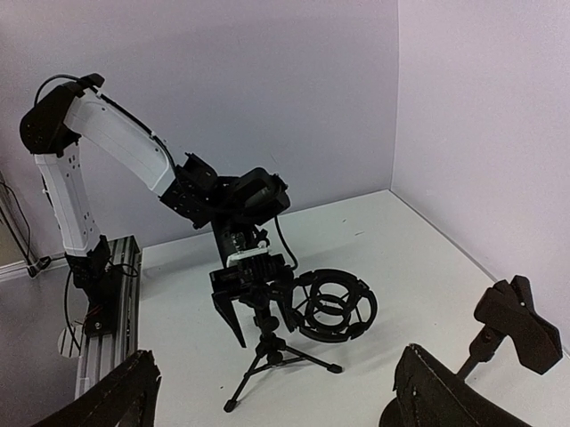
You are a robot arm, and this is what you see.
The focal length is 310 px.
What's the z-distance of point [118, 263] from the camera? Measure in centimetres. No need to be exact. 66cm
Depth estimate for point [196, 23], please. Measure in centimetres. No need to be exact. 52cm
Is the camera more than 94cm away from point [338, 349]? no
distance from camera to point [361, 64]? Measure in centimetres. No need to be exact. 67cm
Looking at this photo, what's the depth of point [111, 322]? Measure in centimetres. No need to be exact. 50cm
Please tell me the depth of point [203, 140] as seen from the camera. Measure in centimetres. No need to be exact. 66cm
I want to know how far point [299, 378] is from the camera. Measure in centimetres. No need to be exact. 42cm
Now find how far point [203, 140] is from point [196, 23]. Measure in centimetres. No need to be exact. 26cm
